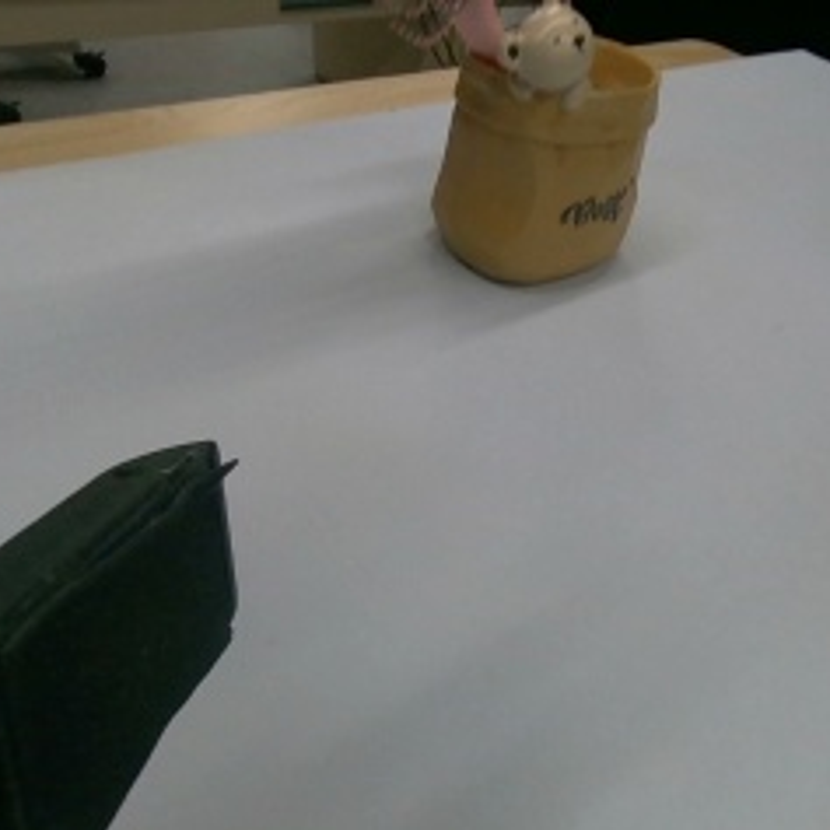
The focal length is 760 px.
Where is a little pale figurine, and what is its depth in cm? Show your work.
Position in the image: (548, 57)
Opposite edges: (506, 48), (593, 59)
Apparent span = √((593 − 506)² + (59 − 48)²) = 88 px
Physical span ≈ 2.9 cm
Distance from the camera = focal length × physical span / apparent span = 760 × 2.9 / 88 = 25.0 cm
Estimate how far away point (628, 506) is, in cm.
23.0
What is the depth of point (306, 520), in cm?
20.9
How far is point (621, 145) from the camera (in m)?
0.286
